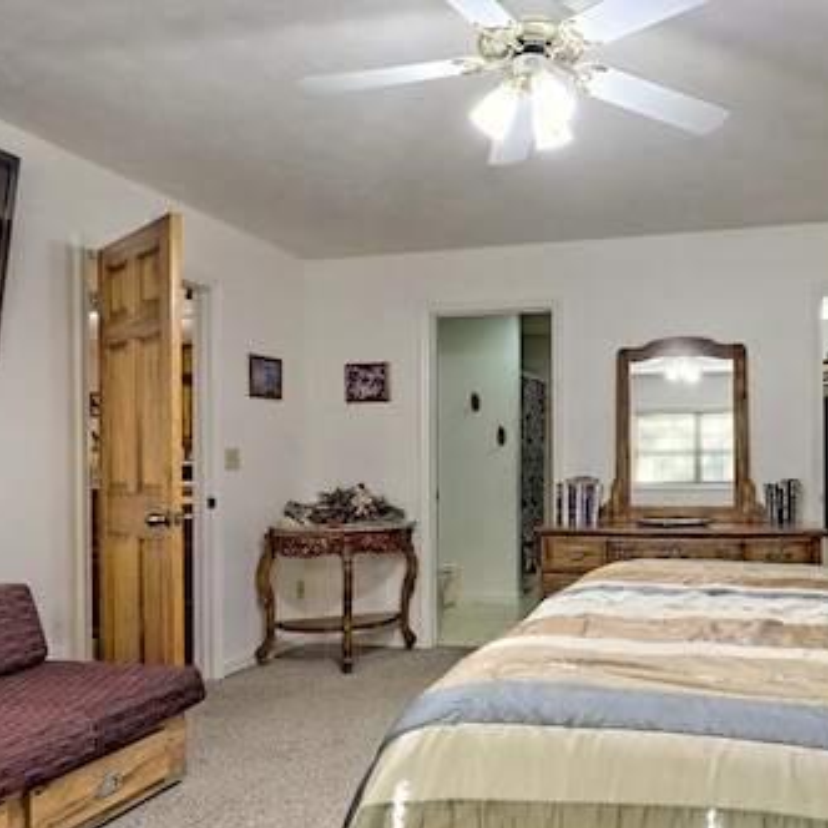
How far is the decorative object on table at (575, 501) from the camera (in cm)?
477.3
